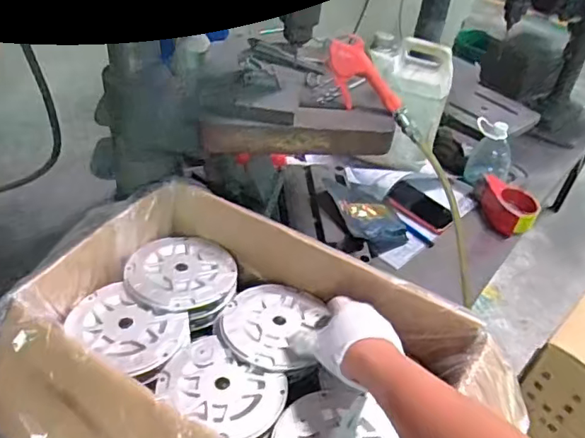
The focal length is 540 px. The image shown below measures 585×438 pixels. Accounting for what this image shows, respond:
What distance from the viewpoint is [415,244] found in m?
0.990

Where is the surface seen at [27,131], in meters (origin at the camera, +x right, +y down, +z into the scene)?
(-0.561, -0.185, 1.164)

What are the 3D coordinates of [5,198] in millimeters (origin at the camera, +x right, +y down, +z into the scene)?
(-514, -36, 984)

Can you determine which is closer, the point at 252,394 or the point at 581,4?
the point at 252,394

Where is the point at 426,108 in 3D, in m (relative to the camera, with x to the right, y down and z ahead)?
(0.256, -0.212, 1.024)

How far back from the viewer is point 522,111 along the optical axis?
150.9 centimetres

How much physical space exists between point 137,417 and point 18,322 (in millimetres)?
162

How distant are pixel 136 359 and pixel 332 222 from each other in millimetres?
413

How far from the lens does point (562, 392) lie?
0.883 meters

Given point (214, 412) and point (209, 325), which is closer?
point (214, 412)

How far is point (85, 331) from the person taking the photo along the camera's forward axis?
0.625 meters

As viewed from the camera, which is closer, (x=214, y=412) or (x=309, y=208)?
(x=214, y=412)

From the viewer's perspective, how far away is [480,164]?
4.090 ft

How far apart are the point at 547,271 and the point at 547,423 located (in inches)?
39.46

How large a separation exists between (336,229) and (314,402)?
1.204 ft

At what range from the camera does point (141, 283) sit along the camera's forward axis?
0.666 meters

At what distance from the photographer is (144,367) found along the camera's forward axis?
1.961 feet

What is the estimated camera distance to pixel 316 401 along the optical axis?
0.575 m

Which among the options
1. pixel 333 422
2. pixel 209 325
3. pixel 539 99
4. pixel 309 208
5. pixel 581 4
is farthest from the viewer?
pixel 539 99

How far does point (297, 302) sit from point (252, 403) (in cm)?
15.0

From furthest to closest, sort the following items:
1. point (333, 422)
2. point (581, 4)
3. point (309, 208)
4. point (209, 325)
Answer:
point (581, 4) > point (309, 208) > point (209, 325) > point (333, 422)

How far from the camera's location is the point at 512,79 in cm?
188.7

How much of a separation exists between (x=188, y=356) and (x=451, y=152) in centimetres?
115.7
